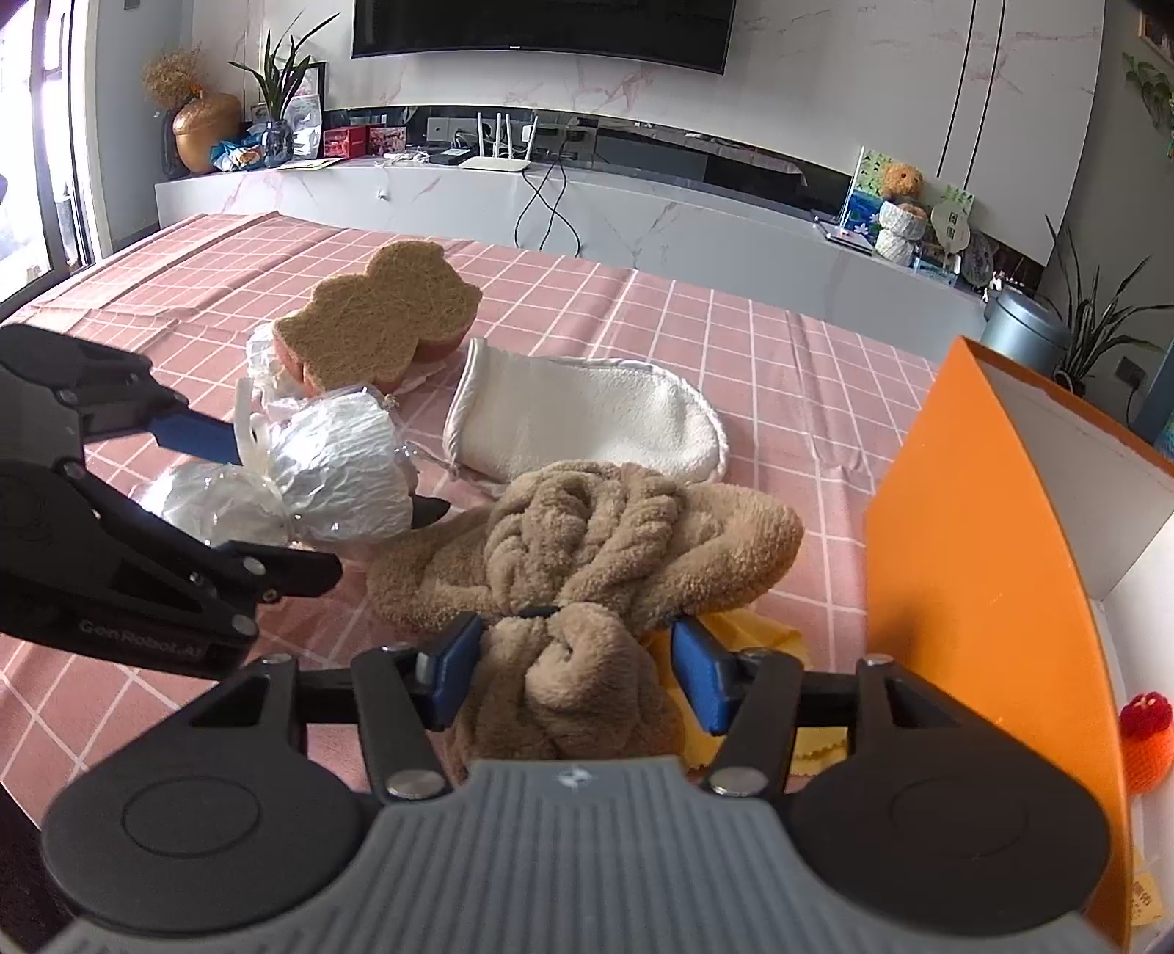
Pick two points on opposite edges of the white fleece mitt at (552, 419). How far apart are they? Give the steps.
Real size: about 14.2 cm
Edges: (450, 405), (727, 443)
Size in pixels = sqrt((727 - 450)^2 + (443 - 405)^2) = 280 px
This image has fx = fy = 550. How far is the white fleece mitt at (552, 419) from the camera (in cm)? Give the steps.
Depth = focal length * real size / size in pixels = 550 * 14.2 / 280 = 27.9 cm
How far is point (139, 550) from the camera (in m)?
0.109
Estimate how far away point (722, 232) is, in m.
1.263
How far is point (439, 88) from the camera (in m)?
1.368
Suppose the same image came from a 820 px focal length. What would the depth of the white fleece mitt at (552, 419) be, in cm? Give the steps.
Depth = focal length * real size / size in pixels = 820 * 14.2 / 280 = 41.6 cm
